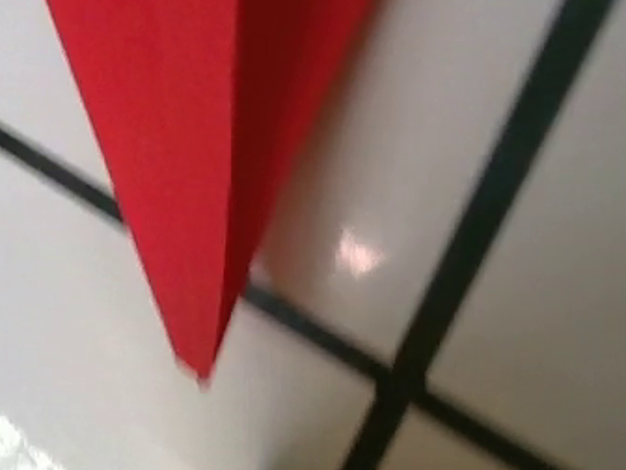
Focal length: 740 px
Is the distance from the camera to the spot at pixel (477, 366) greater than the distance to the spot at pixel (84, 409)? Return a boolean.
false
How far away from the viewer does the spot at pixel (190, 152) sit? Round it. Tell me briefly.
Depth: 7 cm.
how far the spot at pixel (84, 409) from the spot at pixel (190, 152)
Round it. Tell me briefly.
Looks like 6 cm.
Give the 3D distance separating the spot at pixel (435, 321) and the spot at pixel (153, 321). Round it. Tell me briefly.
Around 4 cm.
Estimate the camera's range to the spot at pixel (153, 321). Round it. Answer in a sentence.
That's 9 cm.
